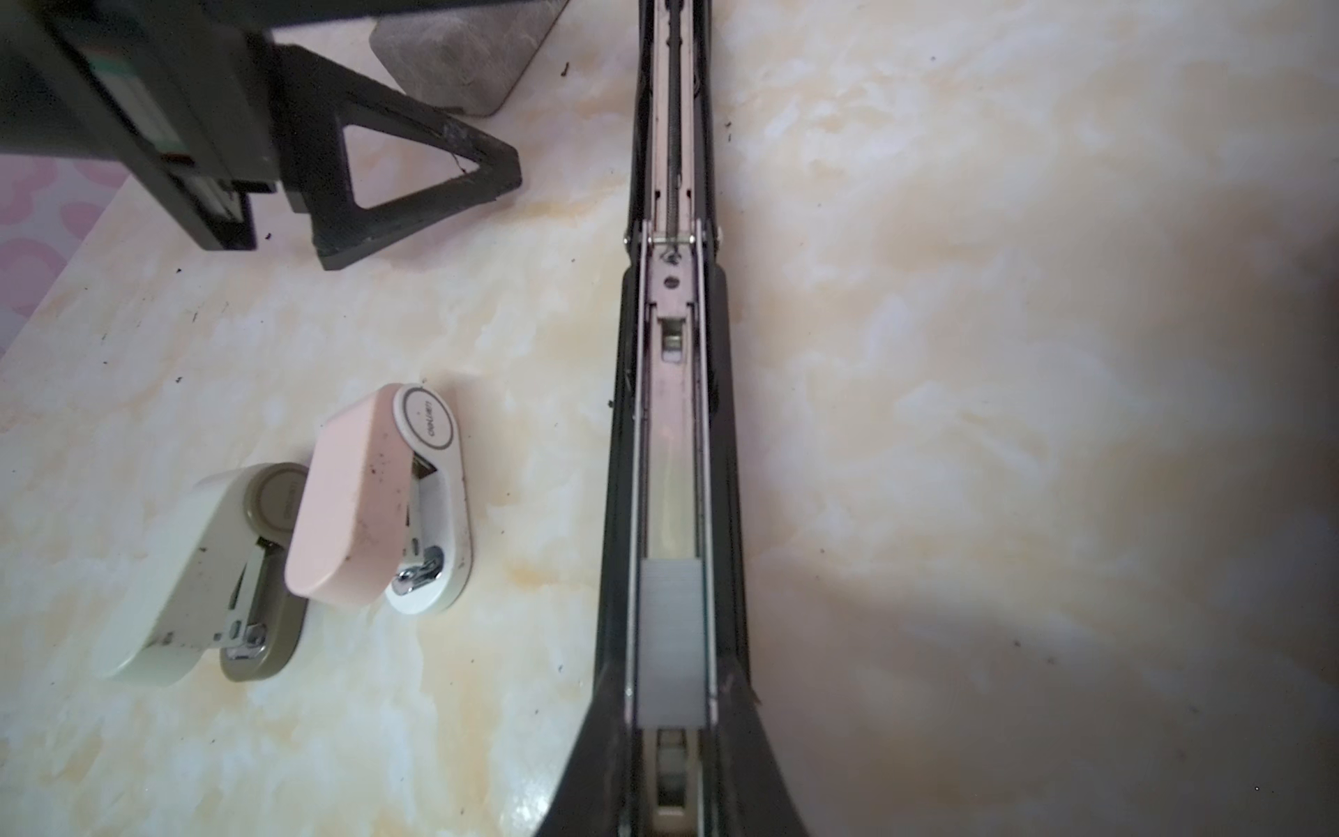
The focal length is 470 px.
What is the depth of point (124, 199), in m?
0.364
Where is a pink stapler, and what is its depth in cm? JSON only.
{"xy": [383, 518], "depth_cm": 12.4}
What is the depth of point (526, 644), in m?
0.131
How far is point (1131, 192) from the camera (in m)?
0.116
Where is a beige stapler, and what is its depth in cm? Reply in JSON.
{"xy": [206, 600], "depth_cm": 14.1}
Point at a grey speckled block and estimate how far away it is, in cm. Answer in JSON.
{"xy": [453, 56], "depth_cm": 20.1}
